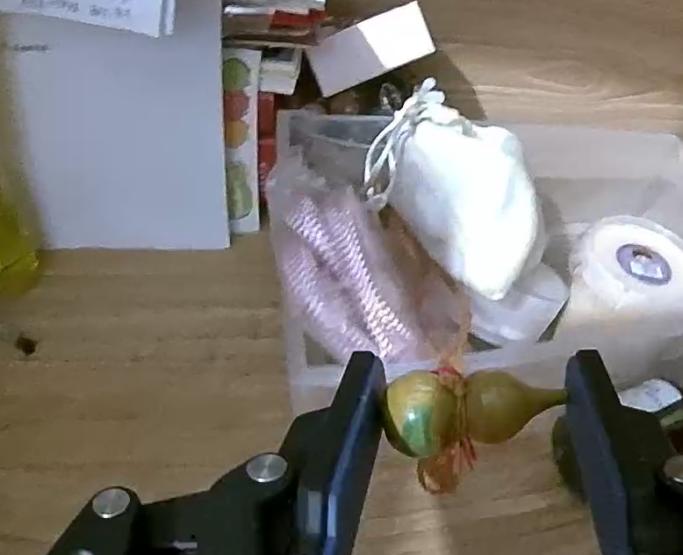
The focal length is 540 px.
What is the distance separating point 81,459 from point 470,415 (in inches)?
7.30

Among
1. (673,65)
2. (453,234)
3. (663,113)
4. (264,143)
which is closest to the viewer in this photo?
(453,234)

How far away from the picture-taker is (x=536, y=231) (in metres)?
0.212

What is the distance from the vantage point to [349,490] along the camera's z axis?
8.5 cm

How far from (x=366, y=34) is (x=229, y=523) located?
0.912ft

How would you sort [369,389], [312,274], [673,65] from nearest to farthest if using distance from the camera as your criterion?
[369,389] → [312,274] → [673,65]

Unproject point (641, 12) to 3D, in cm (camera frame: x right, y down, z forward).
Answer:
(23.2, -21.4, 34.5)

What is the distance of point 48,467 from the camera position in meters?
0.205

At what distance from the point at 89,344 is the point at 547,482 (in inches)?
8.91

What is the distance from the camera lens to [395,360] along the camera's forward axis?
0.546ft

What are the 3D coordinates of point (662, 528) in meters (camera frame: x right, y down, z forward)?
(0.043, 0.037, 0.061)

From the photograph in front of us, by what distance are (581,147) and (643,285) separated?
124mm

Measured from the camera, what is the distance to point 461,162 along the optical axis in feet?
0.675

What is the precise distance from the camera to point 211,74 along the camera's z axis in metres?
0.236

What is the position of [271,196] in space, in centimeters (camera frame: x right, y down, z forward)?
(-2.5, -2.8, 18.7)

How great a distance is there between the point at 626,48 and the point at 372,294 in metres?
0.356

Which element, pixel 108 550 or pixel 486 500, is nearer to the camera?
pixel 108 550

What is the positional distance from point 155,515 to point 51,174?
0.807 feet

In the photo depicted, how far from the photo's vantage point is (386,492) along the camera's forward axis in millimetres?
210

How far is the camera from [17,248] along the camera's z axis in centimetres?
26.2

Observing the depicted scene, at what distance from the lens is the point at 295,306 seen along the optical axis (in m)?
0.167

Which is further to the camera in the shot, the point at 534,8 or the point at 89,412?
the point at 534,8

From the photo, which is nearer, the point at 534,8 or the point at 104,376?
the point at 104,376
